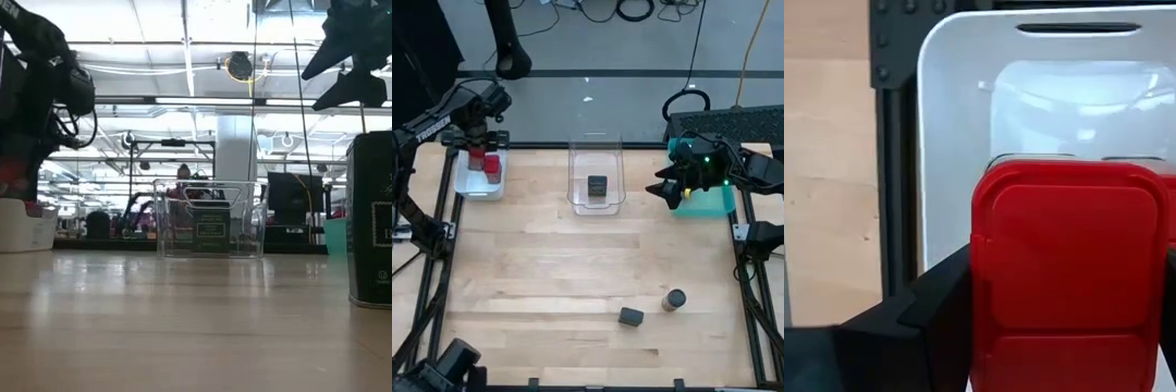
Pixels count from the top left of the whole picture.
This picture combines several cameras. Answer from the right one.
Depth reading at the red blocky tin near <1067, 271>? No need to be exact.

8 cm.

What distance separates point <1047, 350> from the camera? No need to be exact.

8 cm.

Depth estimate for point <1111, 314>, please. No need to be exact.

8 cm.

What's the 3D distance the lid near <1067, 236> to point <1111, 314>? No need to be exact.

2 cm.

